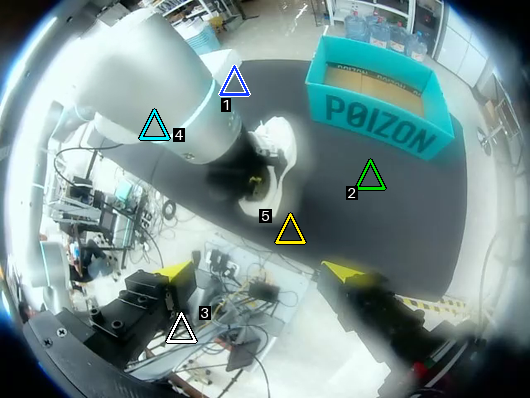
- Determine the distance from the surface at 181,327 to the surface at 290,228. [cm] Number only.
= 118.6
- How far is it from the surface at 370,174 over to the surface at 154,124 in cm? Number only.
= 47.1
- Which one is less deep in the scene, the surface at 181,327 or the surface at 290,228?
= surface at 290,228
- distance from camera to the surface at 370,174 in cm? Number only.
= 39.3
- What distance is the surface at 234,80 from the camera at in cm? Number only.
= 61.2
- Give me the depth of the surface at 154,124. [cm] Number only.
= 12.0
